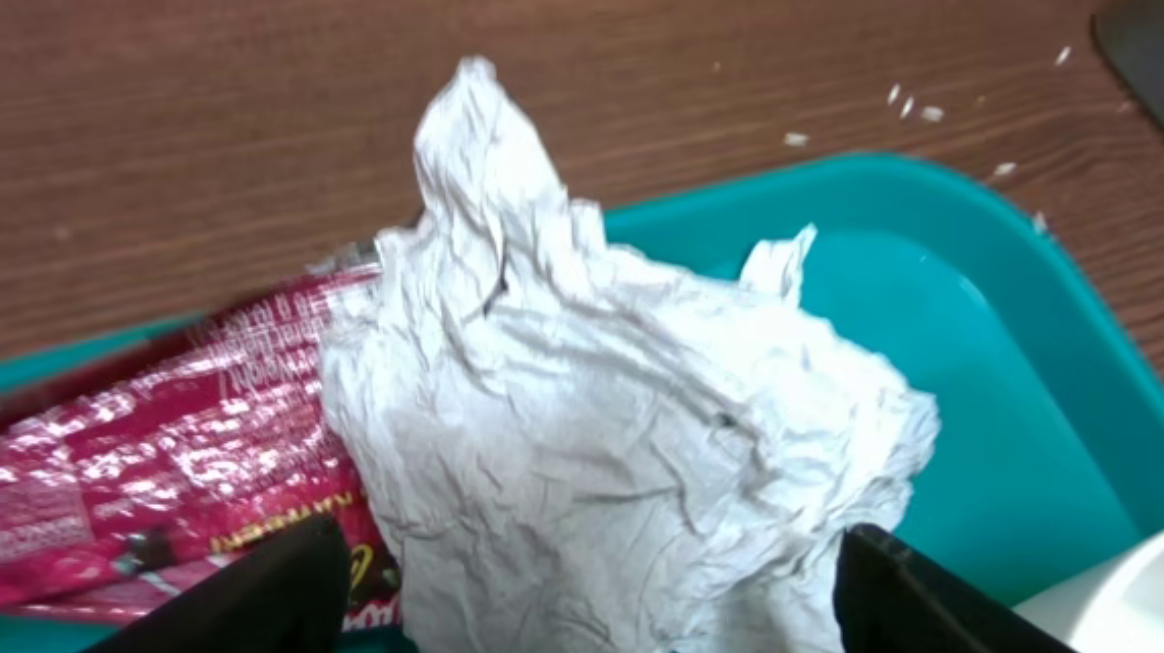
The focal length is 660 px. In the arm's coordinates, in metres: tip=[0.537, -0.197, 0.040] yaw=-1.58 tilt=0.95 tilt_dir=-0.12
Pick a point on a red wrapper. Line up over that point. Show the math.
Red wrapper: pixel (143, 464)
Where the gripper would land: (579, 560)
Offset right in the image ~ -0.072 m
Offset up in the image ~ 0.013 m
Image right, in the arm's axes = (cos(yaw), sin(yaw)) = (cos(-1.58), sin(-1.58)) = (-0.009, -1.000)
Image up, in the arm's axes = (-sin(yaw), cos(yaw)) = (1.000, -0.009)
Move = offset right * image right + offset up * image up = -0.072 * (-0.009, -1.000) + 0.013 * (1.000, -0.009) = (0.014, 0.072) m
Target = tip + move = (0.537, -0.197) + (0.014, 0.072) = (0.551, -0.125) m
Distance to move = sqrt(0.014**2 + 0.072**2) = 0.073 m
Lined up before moving (within 0.02 m)? 0.073 >= 0.02, so no
